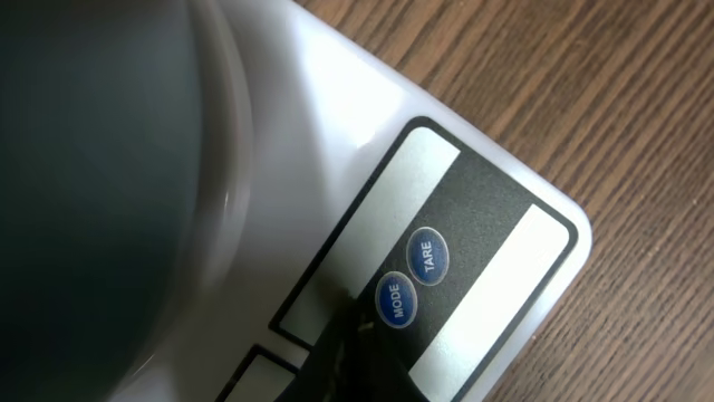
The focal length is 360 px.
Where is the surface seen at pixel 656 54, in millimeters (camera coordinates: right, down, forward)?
(89, -44, 107)

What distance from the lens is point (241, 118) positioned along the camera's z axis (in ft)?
0.30

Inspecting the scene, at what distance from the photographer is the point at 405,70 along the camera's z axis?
0.11 m

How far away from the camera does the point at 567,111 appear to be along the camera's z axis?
0.357 ft

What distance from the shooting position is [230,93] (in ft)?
0.29

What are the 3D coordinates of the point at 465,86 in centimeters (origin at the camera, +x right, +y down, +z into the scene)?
(3.3, -3.5, 11.1)

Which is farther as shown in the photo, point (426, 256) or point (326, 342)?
point (426, 256)

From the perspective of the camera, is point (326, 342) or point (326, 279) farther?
point (326, 279)

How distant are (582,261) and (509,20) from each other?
7.4 cm

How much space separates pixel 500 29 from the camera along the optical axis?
0.358 ft

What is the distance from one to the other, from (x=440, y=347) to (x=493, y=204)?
41 mm

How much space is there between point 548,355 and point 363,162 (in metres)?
0.08

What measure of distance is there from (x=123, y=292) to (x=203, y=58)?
0.204ft

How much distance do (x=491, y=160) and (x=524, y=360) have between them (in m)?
0.07

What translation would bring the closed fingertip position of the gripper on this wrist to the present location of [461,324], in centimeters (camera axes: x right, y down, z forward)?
(2.9, -0.1, 0.2)

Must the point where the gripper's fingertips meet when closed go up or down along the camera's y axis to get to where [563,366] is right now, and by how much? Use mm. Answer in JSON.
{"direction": "down", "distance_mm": 18}

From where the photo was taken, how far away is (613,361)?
4.36 inches

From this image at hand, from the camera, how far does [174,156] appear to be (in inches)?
3.52

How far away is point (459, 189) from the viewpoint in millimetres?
94

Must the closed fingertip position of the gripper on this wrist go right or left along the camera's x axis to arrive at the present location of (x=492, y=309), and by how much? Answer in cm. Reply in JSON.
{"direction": "right", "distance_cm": 3.7}

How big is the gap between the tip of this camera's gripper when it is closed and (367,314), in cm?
0.5

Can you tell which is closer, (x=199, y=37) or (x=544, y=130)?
(x=199, y=37)

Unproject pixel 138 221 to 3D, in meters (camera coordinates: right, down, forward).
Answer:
(-0.055, 0.005, 0.091)

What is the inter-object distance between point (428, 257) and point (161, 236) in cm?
6.9

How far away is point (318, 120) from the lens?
92mm
